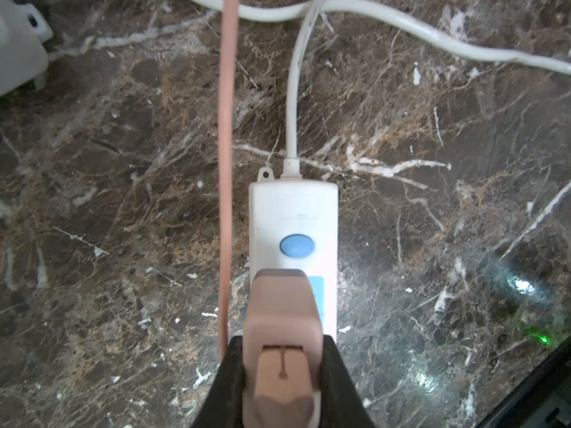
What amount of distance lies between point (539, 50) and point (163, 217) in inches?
12.03

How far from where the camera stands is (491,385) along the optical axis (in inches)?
8.11

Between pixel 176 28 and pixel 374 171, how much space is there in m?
0.156

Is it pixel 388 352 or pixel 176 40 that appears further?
pixel 388 352

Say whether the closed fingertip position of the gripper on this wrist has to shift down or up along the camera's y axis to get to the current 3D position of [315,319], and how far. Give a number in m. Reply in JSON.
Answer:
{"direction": "up", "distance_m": 0.021}

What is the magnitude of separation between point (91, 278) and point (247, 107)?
0.141 metres

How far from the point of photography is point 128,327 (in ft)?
0.498

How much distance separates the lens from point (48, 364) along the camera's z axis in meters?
0.145

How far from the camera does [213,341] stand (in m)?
0.162

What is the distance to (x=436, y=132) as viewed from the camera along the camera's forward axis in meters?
0.182

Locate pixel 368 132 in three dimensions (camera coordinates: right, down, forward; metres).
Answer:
(0.059, -0.054, 0.173)

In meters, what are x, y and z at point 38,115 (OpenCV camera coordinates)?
(-0.145, -0.054, 0.136)

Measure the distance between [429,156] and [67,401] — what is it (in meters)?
0.291

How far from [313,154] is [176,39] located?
0.358 ft

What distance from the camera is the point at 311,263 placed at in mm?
131

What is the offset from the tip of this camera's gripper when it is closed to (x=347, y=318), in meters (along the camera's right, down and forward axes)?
(0.049, 0.022, 0.085)

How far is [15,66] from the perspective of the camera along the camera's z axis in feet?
0.393

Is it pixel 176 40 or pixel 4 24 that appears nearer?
pixel 4 24

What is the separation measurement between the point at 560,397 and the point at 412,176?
0.216 m

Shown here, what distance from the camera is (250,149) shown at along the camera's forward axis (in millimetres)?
159

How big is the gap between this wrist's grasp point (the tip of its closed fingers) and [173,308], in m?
0.094

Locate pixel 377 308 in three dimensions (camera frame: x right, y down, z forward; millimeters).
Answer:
(69, 66, 182)

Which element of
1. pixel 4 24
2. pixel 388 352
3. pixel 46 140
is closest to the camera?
pixel 4 24

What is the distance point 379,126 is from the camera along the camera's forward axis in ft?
0.570

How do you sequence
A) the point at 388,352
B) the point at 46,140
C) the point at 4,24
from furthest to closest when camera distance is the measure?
the point at 388,352
the point at 46,140
the point at 4,24

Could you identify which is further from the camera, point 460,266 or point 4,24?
point 460,266

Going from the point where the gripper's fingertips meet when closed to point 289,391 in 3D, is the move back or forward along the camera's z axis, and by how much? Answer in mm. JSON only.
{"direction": "back", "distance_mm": 33}
